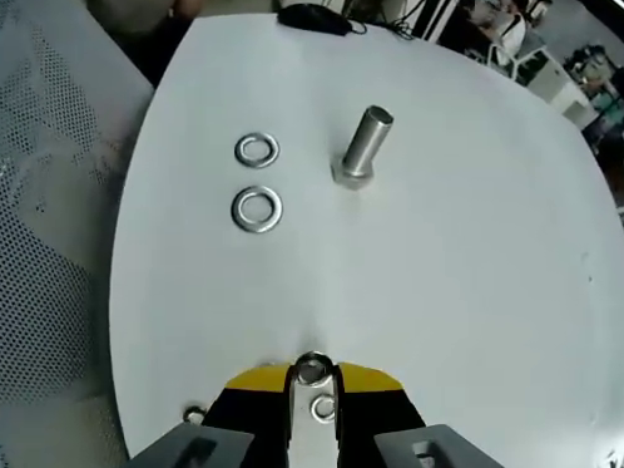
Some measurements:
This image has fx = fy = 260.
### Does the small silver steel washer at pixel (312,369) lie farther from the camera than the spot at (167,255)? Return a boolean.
false

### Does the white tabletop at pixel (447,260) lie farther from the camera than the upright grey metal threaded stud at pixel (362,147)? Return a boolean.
true

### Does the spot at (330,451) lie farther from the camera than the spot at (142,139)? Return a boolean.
false

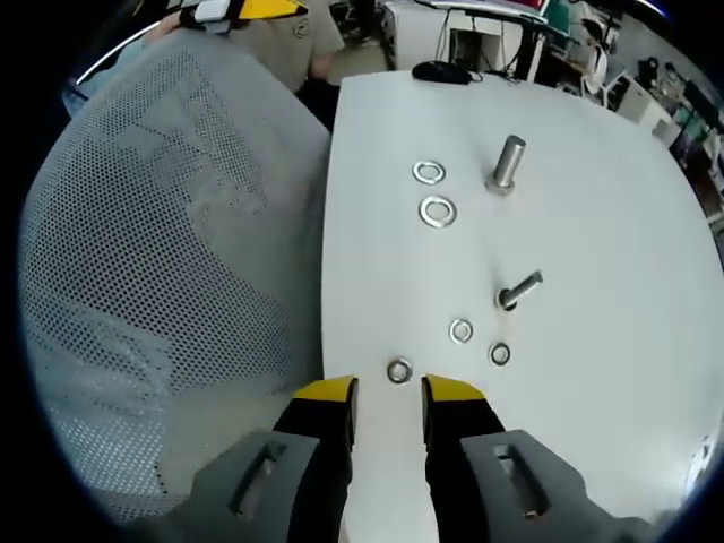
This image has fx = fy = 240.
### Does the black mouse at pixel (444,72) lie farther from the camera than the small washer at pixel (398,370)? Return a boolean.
true

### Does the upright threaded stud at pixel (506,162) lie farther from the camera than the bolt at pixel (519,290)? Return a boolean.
true

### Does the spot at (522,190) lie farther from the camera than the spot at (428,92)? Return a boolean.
false

